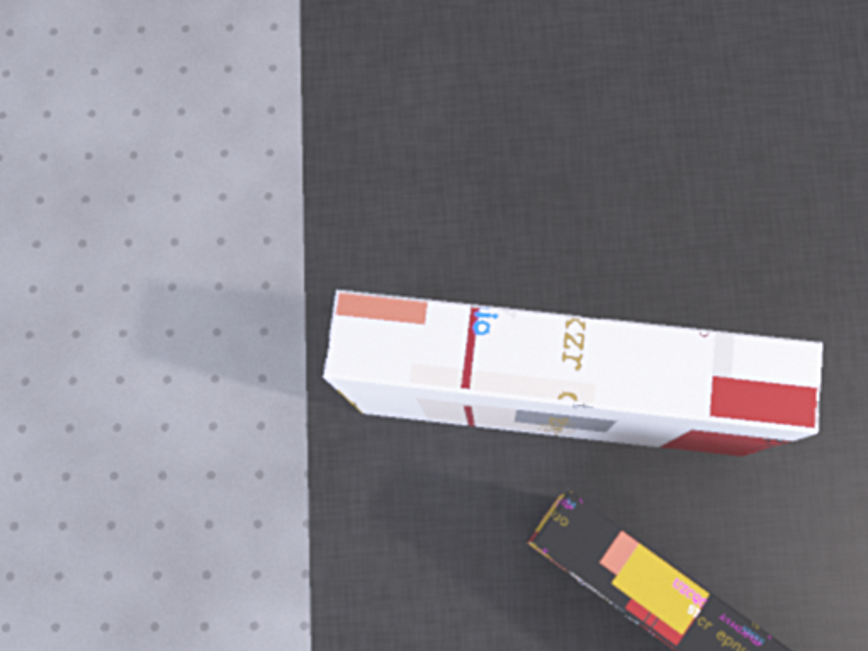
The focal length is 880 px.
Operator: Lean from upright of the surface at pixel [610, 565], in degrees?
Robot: 90
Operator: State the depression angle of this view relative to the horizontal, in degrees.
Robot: 76
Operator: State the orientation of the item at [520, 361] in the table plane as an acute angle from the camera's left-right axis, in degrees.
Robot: 7
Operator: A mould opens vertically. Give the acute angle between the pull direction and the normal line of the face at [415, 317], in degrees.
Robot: 0
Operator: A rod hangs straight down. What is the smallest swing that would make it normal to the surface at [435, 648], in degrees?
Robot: 0
